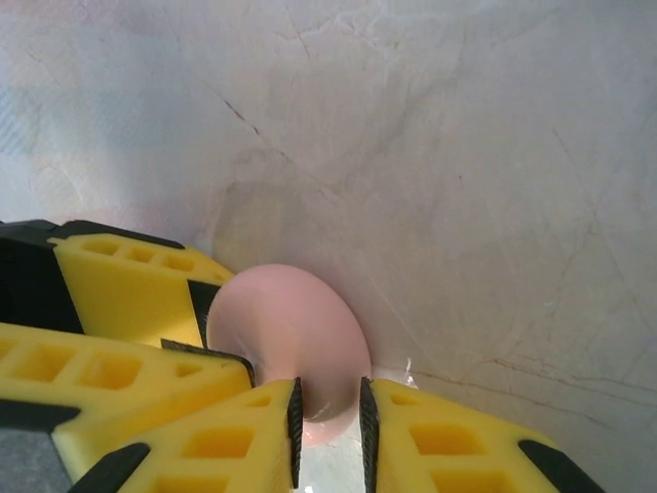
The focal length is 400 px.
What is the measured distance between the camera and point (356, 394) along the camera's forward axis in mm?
97

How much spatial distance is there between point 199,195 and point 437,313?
92 millimetres

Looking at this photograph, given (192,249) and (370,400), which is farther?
(192,249)

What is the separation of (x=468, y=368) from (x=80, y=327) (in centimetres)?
10.9

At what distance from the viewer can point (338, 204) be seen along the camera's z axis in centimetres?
9.9

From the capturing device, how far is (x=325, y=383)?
94 mm

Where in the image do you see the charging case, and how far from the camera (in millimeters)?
[293,324], 94 millimeters

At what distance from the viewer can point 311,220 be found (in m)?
0.106

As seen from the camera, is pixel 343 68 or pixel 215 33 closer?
pixel 343 68

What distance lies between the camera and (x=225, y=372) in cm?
8.9

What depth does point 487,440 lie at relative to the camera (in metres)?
0.062

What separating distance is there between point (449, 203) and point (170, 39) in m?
0.108

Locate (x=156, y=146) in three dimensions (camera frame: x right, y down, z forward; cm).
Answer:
(-6.4, -3.9, 15.3)

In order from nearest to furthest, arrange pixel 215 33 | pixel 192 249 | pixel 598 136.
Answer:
1. pixel 598 136
2. pixel 215 33
3. pixel 192 249

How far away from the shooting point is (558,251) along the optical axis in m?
0.068

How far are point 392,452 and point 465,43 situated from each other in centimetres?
6.9

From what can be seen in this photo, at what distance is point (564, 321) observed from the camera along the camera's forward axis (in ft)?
0.230

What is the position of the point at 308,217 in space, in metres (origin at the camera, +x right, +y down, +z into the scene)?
(-0.004, -0.008, 0.107)
